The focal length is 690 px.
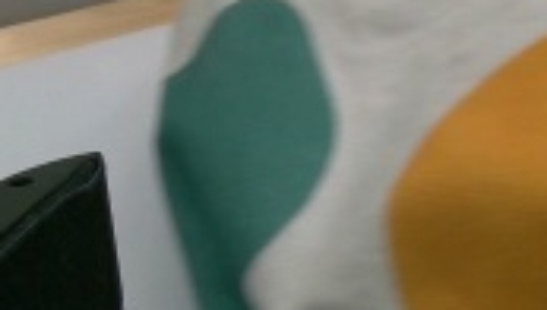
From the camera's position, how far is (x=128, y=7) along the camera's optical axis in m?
0.564

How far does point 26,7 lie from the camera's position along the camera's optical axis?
85.06 inches

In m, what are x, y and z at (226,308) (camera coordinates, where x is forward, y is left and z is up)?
(0.238, 0.015, -0.052)

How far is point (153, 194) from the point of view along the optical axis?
1.140ft

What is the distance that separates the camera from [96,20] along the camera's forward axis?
0.546 meters

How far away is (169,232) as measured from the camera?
32.5 cm

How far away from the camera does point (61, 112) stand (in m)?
0.410

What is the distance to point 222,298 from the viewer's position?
0.785 feet

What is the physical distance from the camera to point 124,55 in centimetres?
46.2

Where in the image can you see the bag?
(504, 200)

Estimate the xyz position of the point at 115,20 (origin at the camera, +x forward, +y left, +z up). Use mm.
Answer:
(545, 117, 102)
